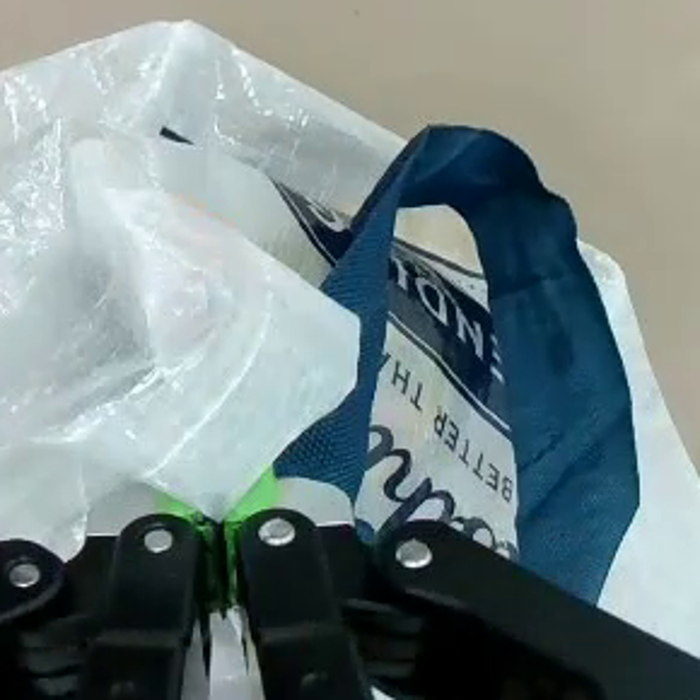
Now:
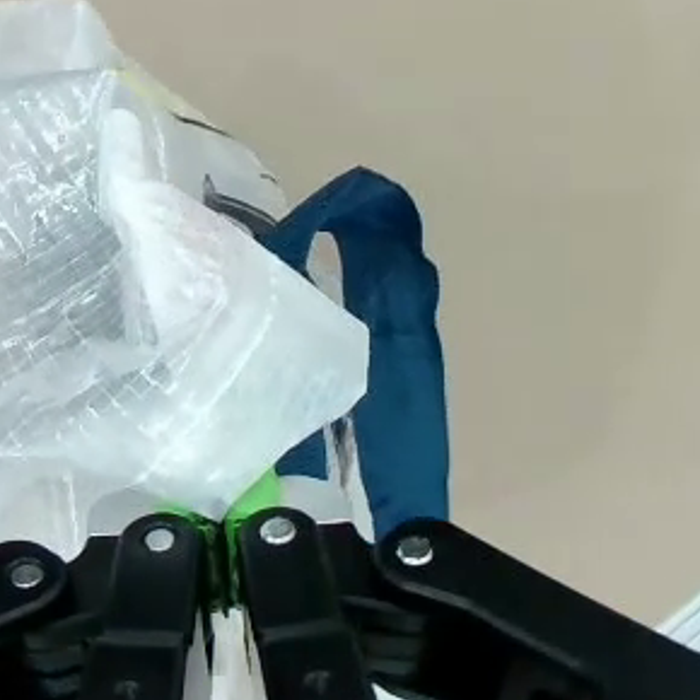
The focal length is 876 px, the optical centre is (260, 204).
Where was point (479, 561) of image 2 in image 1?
on the gripper
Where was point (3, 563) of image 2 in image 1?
on the gripper
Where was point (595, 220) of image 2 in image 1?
hidden
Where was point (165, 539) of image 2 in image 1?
on the gripper
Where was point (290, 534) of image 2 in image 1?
on the gripper
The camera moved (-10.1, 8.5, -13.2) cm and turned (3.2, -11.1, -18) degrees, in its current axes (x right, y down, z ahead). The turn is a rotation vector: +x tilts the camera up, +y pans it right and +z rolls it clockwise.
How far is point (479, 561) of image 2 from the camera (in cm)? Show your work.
In image 1: it moves with the camera, so can't triangulate
Estimated depth: about 9.8 cm
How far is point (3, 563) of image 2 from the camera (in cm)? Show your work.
In image 1: it moves with the camera, so can't triangulate
Estimated depth: about 9.9 cm
